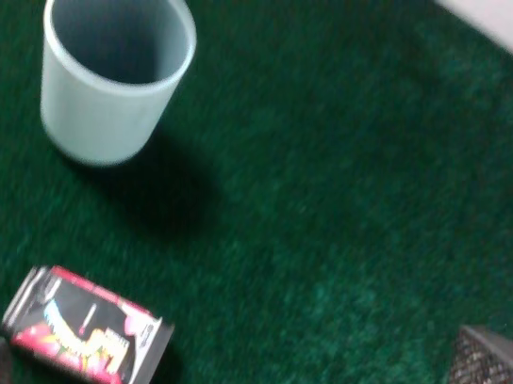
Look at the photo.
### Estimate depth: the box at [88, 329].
28.2 cm

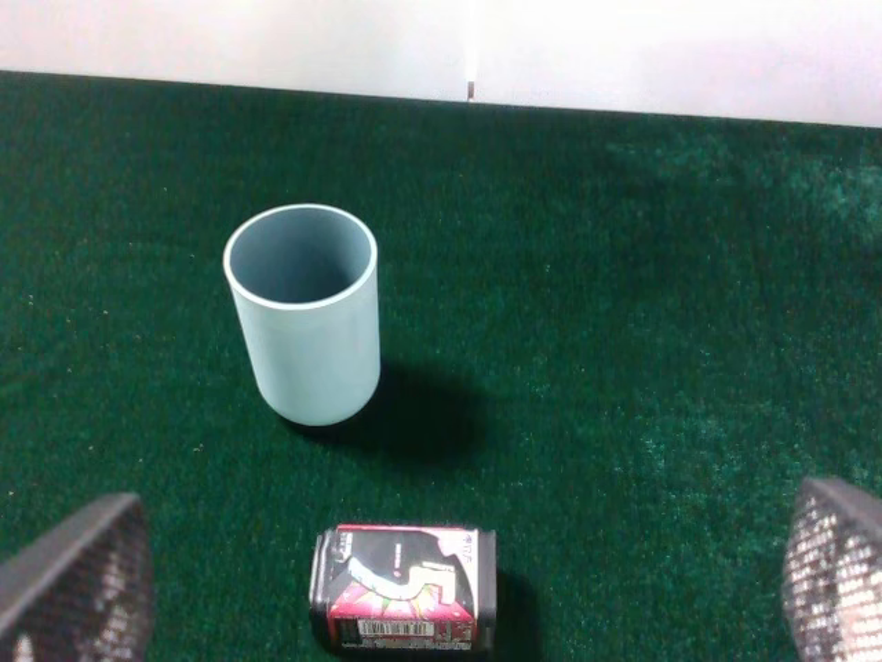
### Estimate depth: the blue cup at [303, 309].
36.9 cm

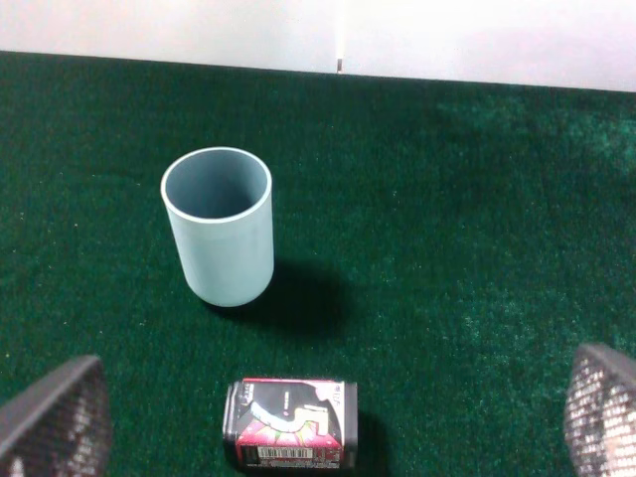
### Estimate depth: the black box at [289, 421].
34.9 cm

